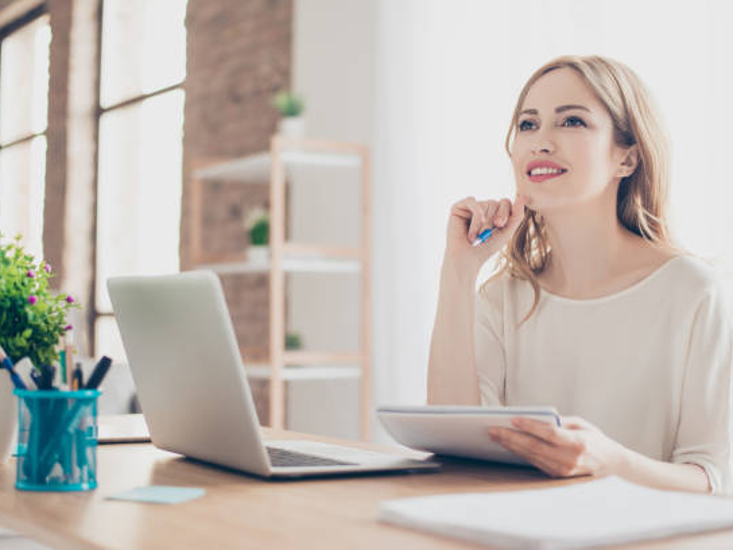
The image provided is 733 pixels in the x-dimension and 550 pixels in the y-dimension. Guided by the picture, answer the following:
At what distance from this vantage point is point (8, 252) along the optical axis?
1258 mm

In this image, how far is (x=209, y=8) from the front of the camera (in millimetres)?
5277

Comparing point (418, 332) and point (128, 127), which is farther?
point (128, 127)

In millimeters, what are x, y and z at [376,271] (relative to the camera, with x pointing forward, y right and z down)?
(3820, 40, -13)

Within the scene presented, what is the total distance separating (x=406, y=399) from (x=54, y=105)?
4.48 m

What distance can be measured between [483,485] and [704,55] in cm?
185

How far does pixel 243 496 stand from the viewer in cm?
95

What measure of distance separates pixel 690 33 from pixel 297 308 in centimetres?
236

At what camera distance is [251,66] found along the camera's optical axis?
4905 mm

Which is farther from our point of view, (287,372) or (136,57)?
(136,57)

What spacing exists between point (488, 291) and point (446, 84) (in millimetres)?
1739

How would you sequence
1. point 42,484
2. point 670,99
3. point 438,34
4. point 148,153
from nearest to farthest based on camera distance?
point 42,484
point 670,99
point 438,34
point 148,153

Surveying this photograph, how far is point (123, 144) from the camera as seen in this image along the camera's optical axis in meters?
6.59

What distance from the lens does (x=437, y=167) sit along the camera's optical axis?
11.4 feet

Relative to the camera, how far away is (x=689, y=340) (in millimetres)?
1537

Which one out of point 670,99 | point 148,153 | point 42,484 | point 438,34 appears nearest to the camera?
point 42,484

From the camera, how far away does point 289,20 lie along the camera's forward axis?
459cm

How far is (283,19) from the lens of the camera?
15.2 feet

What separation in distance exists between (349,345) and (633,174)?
8.04 feet

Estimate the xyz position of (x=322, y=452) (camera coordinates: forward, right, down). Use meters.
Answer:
(1.26, -0.06, 0.23)

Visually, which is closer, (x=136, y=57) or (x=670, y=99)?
(x=670, y=99)

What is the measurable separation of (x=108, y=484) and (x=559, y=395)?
882 mm

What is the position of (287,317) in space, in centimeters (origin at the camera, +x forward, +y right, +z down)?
(450, -37, 20)
